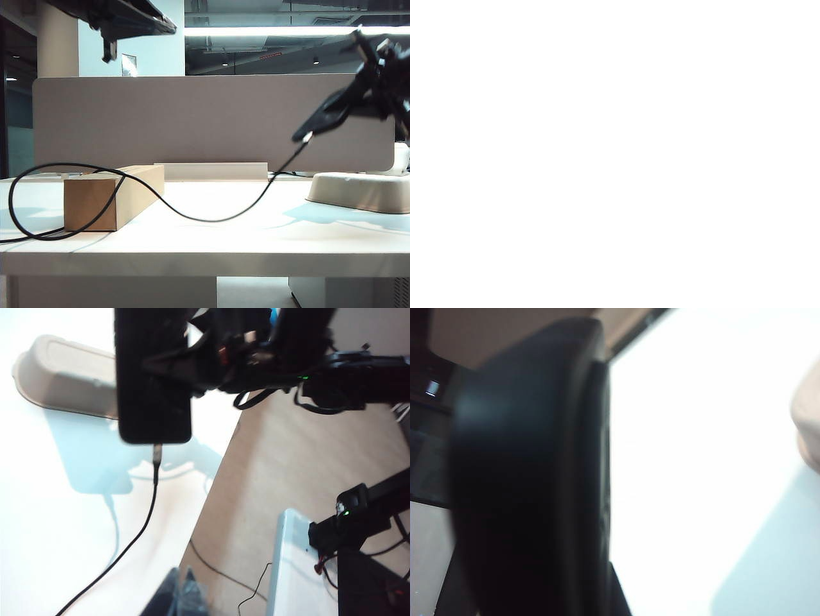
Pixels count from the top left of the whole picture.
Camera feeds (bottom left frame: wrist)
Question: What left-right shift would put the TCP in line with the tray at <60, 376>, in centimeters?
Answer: 19.1 cm left

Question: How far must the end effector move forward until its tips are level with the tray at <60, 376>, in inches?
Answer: 12.8 in

